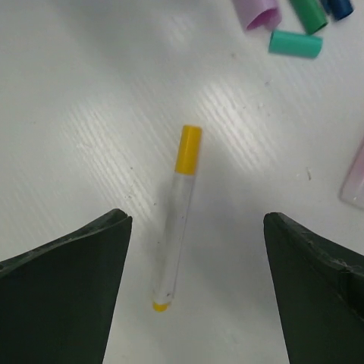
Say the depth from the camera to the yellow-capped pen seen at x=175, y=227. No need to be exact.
20 centimetres

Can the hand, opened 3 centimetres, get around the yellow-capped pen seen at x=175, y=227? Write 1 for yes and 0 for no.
1

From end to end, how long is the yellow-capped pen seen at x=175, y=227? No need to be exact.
12 centimetres

